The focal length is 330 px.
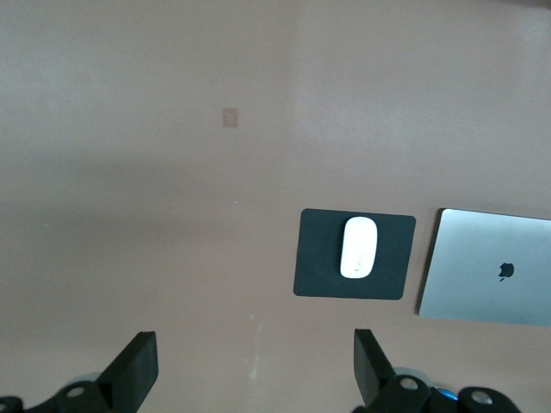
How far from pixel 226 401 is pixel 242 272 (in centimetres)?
27.6

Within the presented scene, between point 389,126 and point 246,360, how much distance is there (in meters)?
0.500

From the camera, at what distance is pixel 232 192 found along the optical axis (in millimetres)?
557

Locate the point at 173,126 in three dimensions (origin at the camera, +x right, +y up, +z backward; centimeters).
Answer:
(-16.5, 13.1, -52.4)

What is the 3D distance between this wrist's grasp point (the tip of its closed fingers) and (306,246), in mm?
431

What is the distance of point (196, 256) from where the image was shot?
0.578 m

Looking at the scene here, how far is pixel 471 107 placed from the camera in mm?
554

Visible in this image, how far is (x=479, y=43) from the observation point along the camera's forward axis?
20.85 inches

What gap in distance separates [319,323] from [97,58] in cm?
57.7

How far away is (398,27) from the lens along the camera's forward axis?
0.514 m

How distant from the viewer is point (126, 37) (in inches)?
19.20

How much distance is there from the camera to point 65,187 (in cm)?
53.2

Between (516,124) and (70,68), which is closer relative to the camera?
(70,68)

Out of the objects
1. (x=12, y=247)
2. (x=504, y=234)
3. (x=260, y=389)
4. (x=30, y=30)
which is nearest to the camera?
(x=30, y=30)

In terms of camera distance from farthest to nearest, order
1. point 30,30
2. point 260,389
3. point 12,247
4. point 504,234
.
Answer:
point 260,389 → point 504,234 → point 12,247 → point 30,30

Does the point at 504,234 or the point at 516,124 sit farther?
the point at 504,234

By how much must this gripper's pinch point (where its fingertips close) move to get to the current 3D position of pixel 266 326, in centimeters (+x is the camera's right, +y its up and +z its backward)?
(-1.2, -15.5, -45.8)

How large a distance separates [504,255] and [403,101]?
1.153ft

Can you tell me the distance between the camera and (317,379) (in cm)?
65.9

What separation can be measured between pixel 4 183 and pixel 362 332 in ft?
2.007

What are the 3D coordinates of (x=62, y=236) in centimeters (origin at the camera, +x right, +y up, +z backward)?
(-35.9, -4.3, -55.1)

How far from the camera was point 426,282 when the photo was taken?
2.043 feet

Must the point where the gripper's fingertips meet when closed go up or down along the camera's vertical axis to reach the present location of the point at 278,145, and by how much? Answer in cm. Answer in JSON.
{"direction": "up", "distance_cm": 16.7}

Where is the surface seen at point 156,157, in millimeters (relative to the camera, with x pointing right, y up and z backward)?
(-195, 84, -533)

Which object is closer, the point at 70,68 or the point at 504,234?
the point at 70,68

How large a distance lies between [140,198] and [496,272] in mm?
660

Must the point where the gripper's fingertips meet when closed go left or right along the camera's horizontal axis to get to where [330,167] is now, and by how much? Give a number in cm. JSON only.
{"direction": "right", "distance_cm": 9.7}
